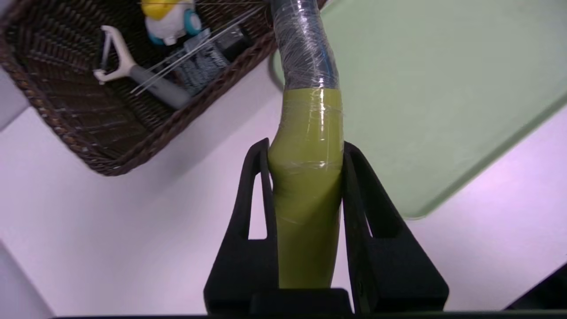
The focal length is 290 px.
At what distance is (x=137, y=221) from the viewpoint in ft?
1.241

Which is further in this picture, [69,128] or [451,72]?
[451,72]

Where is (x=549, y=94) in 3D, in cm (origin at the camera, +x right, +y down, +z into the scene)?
(30.9, -7.3, 32.6)

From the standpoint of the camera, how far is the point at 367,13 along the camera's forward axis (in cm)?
35.2

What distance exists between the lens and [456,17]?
339mm

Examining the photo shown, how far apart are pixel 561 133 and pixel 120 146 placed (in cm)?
49.7

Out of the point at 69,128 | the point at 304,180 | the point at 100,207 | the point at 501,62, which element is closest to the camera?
the point at 304,180

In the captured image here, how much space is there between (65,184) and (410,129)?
46.3 cm

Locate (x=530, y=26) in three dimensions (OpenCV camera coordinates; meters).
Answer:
(0.290, -0.152, 0.329)

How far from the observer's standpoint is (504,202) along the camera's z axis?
329 millimetres

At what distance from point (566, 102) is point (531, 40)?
0.265ft

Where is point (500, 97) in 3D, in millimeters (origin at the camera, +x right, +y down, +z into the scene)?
(258, -70, 331)

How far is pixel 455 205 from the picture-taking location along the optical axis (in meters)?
0.334

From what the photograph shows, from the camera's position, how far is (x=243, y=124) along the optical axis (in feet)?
1.198

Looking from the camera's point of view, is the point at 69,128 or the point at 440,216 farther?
the point at 440,216

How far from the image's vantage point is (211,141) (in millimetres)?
369

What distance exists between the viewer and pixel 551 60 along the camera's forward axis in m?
0.326

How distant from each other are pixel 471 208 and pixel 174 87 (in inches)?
14.47

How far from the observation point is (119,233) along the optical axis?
38.1 cm

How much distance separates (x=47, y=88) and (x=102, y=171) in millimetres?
105

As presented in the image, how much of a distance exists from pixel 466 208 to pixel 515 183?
0.062 meters

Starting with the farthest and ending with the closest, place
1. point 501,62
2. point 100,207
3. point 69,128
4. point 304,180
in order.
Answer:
1. point 100,207
2. point 501,62
3. point 69,128
4. point 304,180
